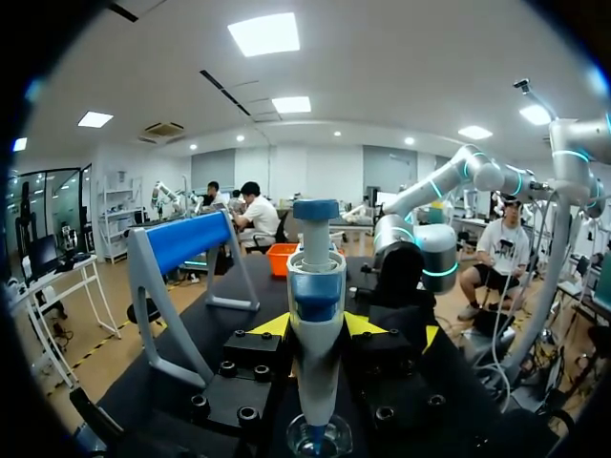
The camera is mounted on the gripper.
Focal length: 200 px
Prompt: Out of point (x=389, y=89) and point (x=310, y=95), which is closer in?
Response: point (x=389, y=89)

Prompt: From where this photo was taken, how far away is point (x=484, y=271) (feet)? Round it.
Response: 4

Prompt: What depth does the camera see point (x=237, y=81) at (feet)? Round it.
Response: 6

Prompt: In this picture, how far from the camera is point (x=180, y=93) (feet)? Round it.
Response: 6

